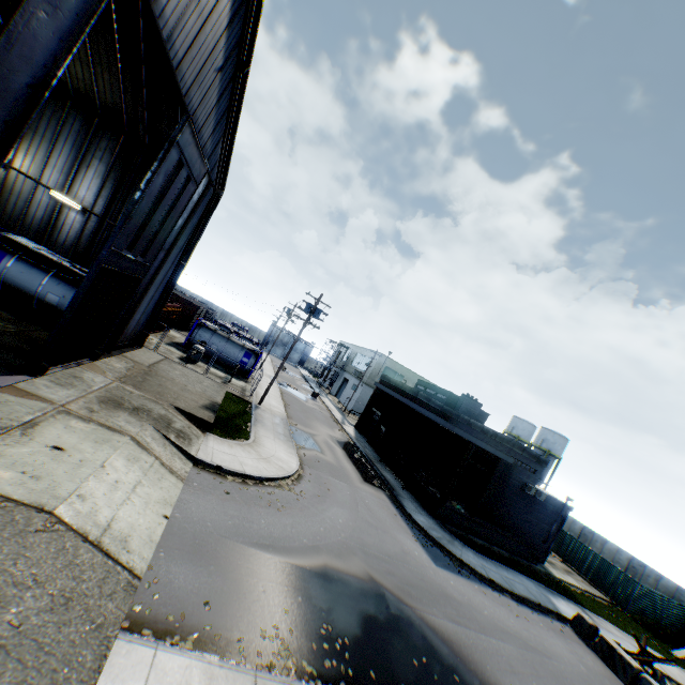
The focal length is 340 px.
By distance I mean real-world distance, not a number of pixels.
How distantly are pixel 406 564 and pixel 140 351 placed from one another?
18.8 metres

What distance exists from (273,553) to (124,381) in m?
10.2

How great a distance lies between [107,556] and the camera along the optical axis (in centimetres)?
717

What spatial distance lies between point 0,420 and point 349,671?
1054 centimetres

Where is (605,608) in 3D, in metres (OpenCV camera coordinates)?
(18.34, 18.56, 23.91)

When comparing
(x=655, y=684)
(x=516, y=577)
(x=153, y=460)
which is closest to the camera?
(x=153, y=460)

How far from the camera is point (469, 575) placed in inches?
674

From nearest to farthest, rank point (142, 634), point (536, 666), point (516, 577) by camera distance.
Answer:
point (142, 634) < point (536, 666) < point (516, 577)

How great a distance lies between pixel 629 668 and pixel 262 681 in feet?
59.8

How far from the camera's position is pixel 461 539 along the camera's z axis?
21.3 metres

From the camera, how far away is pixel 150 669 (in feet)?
18.7

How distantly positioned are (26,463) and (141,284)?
1123 cm

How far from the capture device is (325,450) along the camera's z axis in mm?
25125

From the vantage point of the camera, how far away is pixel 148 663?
18.9 feet

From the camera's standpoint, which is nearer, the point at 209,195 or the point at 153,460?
the point at 153,460

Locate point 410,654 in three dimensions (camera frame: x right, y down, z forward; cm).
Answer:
(190, 873, 958)

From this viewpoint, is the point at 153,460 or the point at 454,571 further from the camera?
the point at 454,571

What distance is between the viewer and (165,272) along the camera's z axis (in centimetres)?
1956

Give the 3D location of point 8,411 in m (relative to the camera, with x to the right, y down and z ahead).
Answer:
(-8.95, 1.85, 9.16)

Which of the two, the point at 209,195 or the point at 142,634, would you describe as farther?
the point at 209,195

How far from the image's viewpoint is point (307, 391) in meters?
50.5

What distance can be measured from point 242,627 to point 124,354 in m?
16.1

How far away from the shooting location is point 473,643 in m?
11.7
